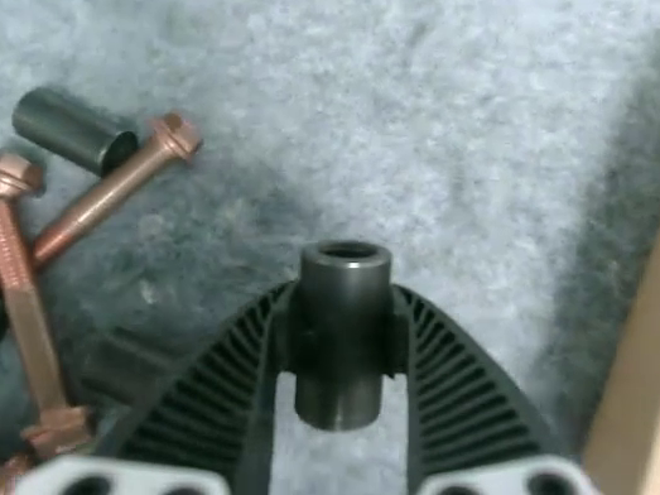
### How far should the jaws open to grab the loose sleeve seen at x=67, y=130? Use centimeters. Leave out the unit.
1.8

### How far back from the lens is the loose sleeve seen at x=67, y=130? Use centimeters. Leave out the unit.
17.7

